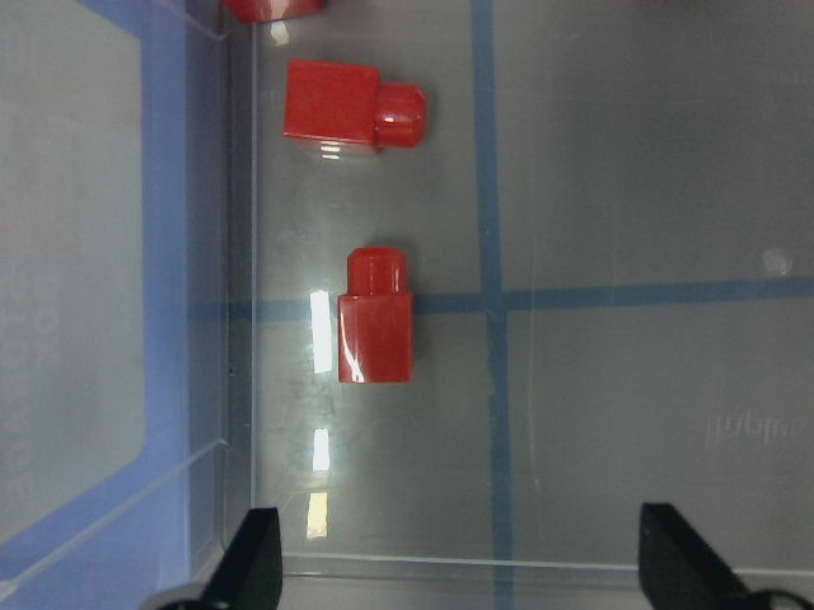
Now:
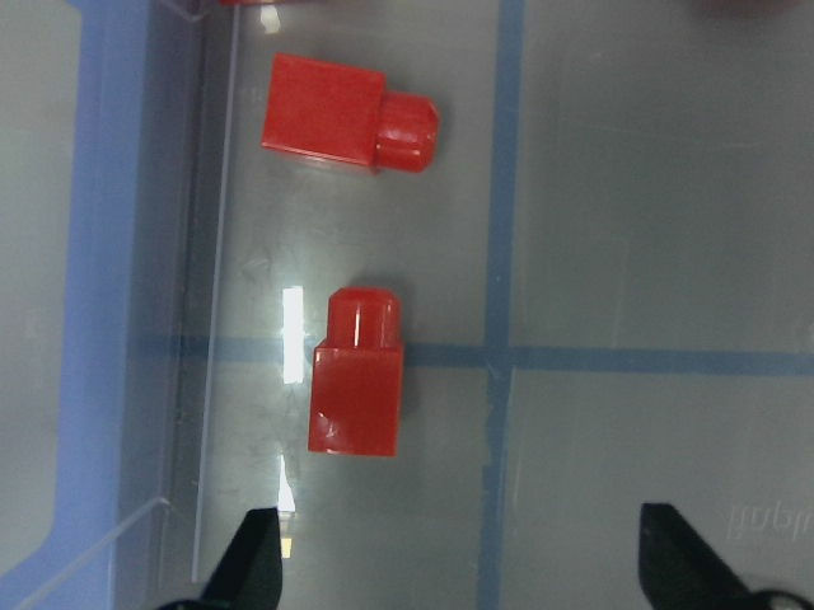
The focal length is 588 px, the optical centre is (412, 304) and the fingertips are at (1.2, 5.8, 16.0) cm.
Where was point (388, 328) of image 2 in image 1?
[397, 277]
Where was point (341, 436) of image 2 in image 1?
[365, 368]
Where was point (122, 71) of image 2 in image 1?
[170, 84]
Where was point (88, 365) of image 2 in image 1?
[162, 321]
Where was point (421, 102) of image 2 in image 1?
[409, 89]
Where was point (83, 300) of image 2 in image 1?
[155, 269]
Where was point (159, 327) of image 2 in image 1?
[211, 293]
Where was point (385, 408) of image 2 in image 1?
[399, 342]
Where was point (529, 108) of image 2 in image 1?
[503, 87]
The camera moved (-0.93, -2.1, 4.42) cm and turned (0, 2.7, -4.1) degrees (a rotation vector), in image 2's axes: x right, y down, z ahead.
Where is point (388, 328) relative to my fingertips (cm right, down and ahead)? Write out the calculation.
In image 1: (397, 277)
Lens distortion: small
With the camera's turn undone = (397, 277) rotated by (0, -2.7, 4.1) degrees = (371, 275)
Disparity in y = 275 − 328 = -53 px
Pixels from centre = 275 − 304 = -29 px
Depth = (focal length × move down − pixels from centre × move ahead) / disparity = (588 × (-2.1) − (-29) × 4.42) / (-53) = (-1234.8 − (-128.18)) / (-53) = -1106.62 / (-53) = 20.9 cm
Right of the camera = (x − centre x) × depth / focal length = (388 − 412) × 20.9 / 588 = -0.9 cm
Down from the camera = (y − centre y) × depth / focal length = (328 − 304) × 20.9 / 588 = 0.9 cm
Offset = (right, down, depth) − fingertips = (-0.9, 0.9, 20.9) − (1.2, 5.8, 16.0) = (-2.1, -4.9, 4.9) cm
Between the fingers? no
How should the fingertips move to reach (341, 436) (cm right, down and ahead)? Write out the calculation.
In image 1: (365, 368)
Lens distortion: small
With the camera's turn undone = (365, 368) rotated by (0, -2.7, 4.1) degrees = (333, 364)
Disparity in y = 364 − 436 = -72 px
Pixels from centre = 364 − 304 = 60 px
Depth = (focal length × move down − pixels from centre × move ahead) / disparity = (588 × (-2.1) − 60 × 4.42) / (-72) = (-1234.8 − 265.2) / (-72) = -1500 / (-72) = 20.8 cm
Right of the camera = (x − centre x) × depth / focal length = (341 − 412) × 20.8 / 588 = -2.5 cm
Down from the camera = (y − centre y) × depth / focal length = (436 − 304) × 20.8 / 588 = 4.7 cm
Offset = (right, down, depth) − fingertips = (-2.5, 4.7, 20.8) − (1.2, 5.8, 16.0) = (-3.7, -1.1, 4.8) cm
Between the fingers? no
